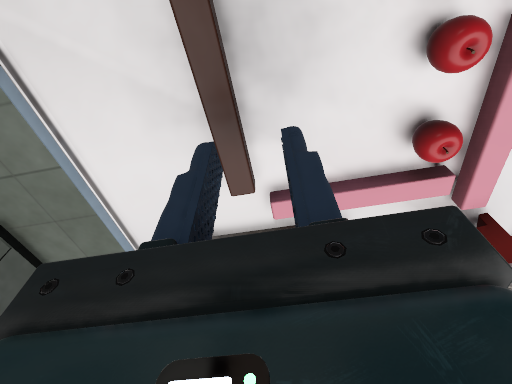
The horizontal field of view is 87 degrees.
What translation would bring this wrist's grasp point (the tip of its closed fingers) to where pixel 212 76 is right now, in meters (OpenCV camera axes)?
(-0.022, -0.043, 0.003)

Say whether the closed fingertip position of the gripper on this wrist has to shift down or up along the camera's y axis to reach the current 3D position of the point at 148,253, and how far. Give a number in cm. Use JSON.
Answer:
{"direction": "down", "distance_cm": 4.0}

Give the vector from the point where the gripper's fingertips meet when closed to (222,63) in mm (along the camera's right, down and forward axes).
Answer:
(-16, -48, -1)

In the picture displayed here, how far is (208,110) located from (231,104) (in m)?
0.015

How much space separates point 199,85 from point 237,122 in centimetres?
3.1

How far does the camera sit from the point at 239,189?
20.4cm

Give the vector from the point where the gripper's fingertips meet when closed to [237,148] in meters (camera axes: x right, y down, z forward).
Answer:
(-0.009, -0.006, 0.031)

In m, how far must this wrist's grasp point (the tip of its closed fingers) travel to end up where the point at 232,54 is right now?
0.061

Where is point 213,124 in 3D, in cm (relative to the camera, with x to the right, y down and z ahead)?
(-2.7, -4.3, 17.1)

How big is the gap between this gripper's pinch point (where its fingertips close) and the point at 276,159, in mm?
59

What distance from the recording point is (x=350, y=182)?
21.4 centimetres

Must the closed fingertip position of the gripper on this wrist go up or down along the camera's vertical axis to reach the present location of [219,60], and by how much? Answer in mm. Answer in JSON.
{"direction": "up", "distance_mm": 49}

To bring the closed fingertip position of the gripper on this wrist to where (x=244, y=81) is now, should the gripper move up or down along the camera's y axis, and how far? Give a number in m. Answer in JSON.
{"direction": "up", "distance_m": 0.047}

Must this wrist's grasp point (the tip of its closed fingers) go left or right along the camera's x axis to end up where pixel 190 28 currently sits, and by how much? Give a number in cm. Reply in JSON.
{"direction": "left", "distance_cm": 3.1}

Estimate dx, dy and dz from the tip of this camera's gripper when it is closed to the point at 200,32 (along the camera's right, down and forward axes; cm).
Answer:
(-2.6, -6.0, -1.1)

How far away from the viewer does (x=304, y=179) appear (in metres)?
0.102

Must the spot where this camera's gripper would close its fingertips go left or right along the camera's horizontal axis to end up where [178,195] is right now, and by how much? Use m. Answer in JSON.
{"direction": "left", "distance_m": 0.029}

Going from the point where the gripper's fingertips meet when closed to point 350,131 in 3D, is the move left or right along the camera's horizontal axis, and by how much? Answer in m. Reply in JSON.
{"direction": "right", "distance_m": 0.071}

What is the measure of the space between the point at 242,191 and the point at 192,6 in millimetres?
119

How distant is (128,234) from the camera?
0.826 feet
